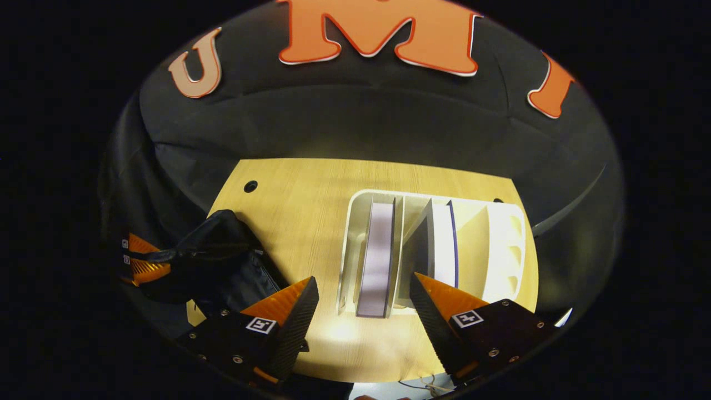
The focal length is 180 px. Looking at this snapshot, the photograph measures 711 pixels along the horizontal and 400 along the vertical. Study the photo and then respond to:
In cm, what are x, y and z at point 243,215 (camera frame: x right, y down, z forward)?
(-35.6, 4.0, 47.8)

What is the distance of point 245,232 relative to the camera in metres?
0.391

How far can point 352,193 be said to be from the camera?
1.659ft

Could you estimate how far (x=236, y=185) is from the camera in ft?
1.802

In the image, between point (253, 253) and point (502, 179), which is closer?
point (253, 253)

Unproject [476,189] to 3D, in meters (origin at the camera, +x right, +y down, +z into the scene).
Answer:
(0.396, -0.055, 0.489)

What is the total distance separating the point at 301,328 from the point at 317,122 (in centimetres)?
47.5

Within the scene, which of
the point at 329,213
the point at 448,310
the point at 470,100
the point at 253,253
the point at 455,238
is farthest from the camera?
the point at 329,213

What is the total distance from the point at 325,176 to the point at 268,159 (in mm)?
273

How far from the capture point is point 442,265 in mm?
175

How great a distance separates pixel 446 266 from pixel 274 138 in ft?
1.886

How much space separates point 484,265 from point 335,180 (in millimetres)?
460

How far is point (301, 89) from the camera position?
1.002 feet

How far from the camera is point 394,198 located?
0.276m

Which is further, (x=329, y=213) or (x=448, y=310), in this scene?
(x=329, y=213)

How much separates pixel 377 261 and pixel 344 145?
1.395 ft

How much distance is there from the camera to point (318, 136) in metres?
0.474

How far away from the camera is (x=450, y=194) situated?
1.587 ft

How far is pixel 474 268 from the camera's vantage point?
0.269m

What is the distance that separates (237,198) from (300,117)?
37.2 cm

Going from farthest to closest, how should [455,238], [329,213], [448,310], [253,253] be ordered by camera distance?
1. [329,213]
2. [253,253]
3. [455,238]
4. [448,310]

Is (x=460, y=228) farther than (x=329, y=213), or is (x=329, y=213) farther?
(x=329, y=213)

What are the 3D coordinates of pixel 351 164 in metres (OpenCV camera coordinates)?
(-0.015, -0.146, 0.564)
